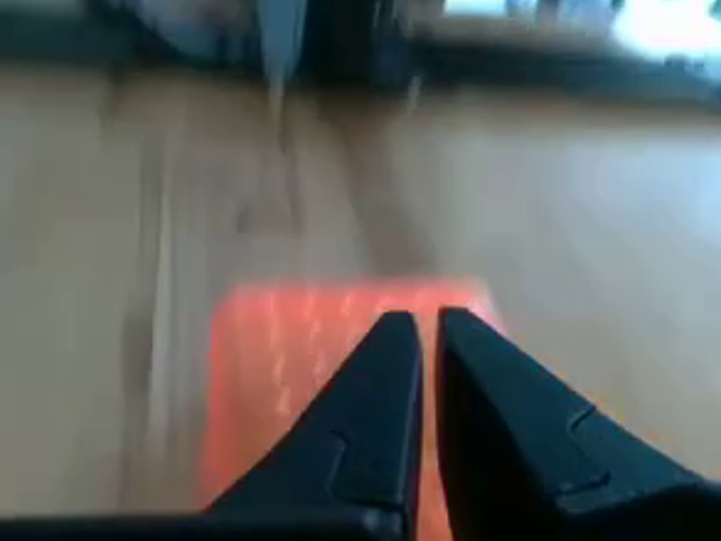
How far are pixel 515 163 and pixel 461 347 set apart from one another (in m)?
0.508

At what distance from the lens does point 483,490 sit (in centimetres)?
7.5

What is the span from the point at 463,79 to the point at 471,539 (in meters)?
0.609

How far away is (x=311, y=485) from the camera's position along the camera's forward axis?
6.2 cm

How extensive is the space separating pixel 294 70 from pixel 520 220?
219 mm

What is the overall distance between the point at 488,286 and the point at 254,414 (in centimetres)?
20.8

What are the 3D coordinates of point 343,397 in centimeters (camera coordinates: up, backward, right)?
(-1.2, -7.9, -0.2)

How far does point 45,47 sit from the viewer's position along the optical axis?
0.587m

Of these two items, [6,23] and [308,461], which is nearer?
[308,461]

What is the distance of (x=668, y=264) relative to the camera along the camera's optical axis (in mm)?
521

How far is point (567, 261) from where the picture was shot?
0.507 metres

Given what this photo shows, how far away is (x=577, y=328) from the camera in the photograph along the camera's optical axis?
462 millimetres

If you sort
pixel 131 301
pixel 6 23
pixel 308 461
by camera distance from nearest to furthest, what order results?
pixel 308 461 < pixel 131 301 < pixel 6 23

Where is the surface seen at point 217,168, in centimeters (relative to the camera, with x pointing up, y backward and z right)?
(6.8, -52.2, -9.4)

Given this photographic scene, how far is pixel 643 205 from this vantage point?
1.865 ft

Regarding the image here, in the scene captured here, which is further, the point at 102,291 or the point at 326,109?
the point at 326,109

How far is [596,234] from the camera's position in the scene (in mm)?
532

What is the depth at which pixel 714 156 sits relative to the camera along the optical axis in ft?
2.089

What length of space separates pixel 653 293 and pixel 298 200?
22.8 cm

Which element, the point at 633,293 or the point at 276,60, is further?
the point at 276,60

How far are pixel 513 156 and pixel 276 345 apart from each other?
0.317 m

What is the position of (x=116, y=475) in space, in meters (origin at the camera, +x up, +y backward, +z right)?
(-0.088, -0.348, -0.105)

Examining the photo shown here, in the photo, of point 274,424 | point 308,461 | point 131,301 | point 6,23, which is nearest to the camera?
point 308,461
